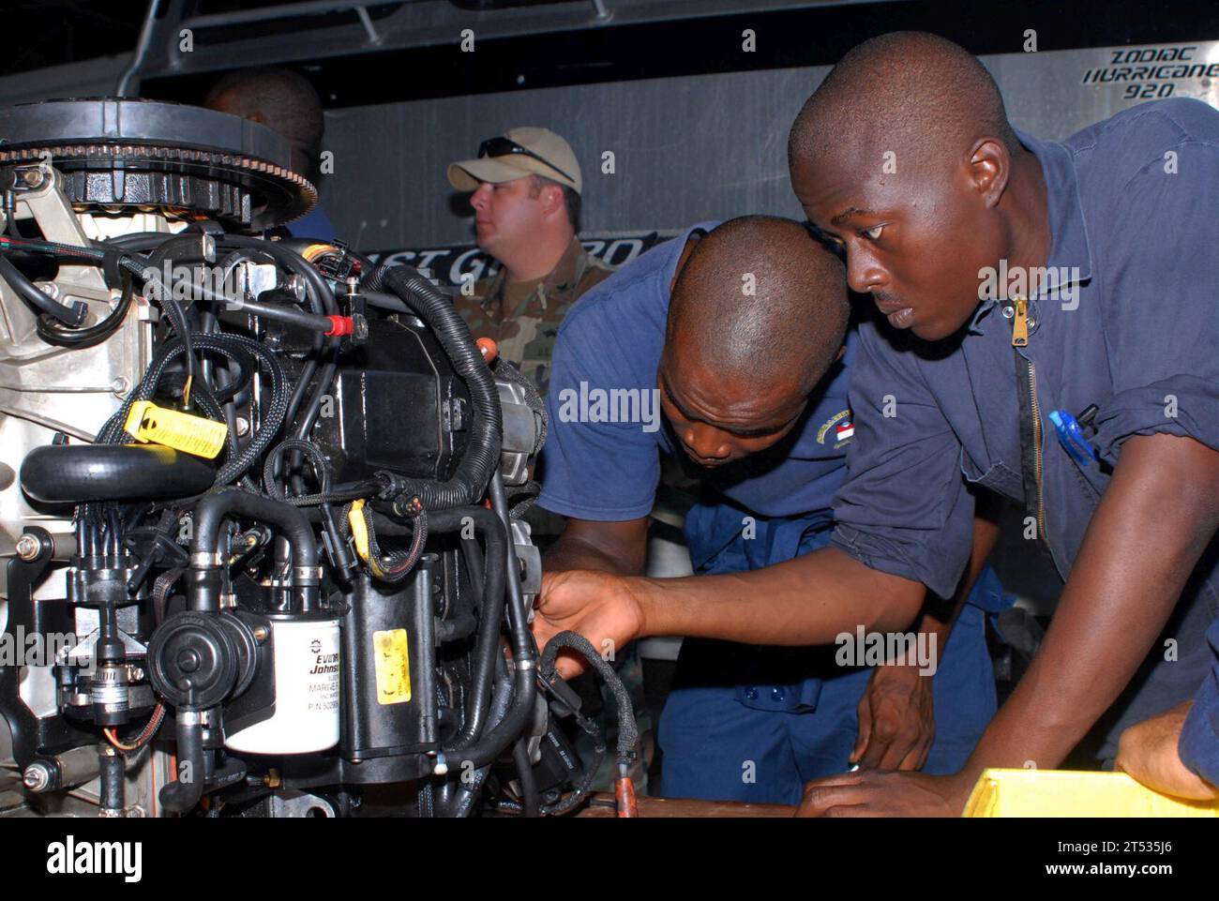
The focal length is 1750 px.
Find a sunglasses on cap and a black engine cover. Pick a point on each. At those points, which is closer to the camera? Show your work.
Sunglasses on cap: pixel (515, 149), depth ≈ 286.7 cm
Black engine cover: pixel (397, 406), depth ≈ 130.4 cm
Depths: 130.4 < 286.7
Answer: black engine cover
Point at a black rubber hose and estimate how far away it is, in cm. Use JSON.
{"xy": [519, 656], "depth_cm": 135.4}
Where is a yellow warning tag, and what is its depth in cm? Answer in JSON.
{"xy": [175, 429], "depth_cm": 119.7}
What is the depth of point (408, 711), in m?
1.274
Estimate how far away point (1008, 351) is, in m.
1.682
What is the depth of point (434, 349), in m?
1.372
